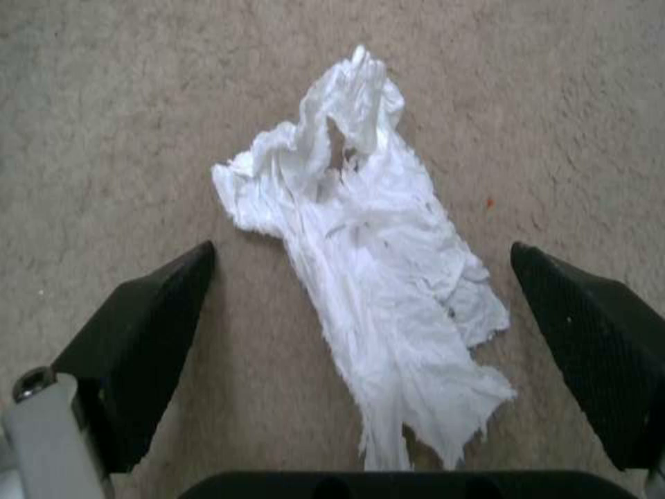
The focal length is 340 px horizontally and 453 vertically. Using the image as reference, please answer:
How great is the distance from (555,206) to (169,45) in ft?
0.515

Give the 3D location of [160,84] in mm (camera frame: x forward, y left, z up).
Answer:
(127, 65, 47)

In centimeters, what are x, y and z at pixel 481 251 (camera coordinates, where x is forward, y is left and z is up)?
(12.3, -5.5, 0.0)

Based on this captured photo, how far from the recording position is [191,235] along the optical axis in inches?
4.55

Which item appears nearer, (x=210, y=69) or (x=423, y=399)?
(x=423, y=399)

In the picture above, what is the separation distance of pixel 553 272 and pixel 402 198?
4.6 centimetres

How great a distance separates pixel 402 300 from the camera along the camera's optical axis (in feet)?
0.360

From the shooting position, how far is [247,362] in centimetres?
11.0

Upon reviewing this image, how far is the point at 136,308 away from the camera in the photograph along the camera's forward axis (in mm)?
81

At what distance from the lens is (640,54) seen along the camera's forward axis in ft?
0.474

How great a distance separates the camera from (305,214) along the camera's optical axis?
0.111 metres

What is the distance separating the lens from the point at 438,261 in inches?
4.38

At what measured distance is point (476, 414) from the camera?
10.4 centimetres

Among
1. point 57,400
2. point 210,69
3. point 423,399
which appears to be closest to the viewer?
point 57,400

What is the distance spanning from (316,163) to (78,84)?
0.313 ft

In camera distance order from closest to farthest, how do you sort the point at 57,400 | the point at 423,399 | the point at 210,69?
the point at 57,400 < the point at 423,399 < the point at 210,69

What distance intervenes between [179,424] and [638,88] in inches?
8.02

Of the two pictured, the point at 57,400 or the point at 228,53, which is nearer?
the point at 57,400

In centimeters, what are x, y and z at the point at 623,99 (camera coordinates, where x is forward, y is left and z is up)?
(14.0, -12.3, 4.7)

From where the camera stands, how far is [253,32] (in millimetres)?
134

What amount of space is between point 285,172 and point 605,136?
0.430 feet

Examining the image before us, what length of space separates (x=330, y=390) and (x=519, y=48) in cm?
13.1

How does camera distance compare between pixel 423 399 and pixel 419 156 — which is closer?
pixel 423 399
